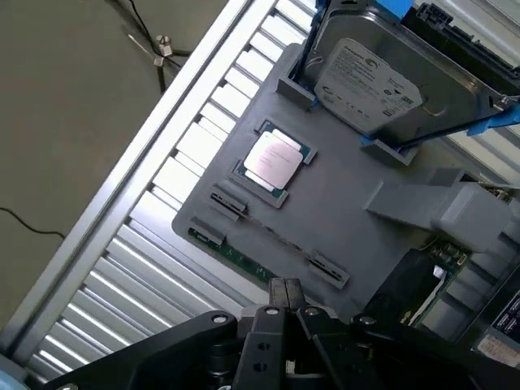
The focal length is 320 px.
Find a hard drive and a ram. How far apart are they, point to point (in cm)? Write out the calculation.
Hard drive: at (369, 80), depth ~ 19.7 cm
Ram: at (244, 261), depth ~ 28.9 cm
Gap in the image plane ~ 15.3 cm
Depth gap = 28.9 - 19.7 = 9.2 cm
Straight-line distance = sqrt(gap in the image plane**2 + depth gap**2) = sqrt(15.3**2 + 9.2**2) = 17.9 cm
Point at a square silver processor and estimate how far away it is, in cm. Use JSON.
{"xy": [275, 159], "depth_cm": 28.2}
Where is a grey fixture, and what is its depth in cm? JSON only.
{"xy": [342, 219], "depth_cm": 30.0}
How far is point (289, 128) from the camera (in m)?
0.295
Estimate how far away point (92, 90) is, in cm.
114.6
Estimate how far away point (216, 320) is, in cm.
10.4
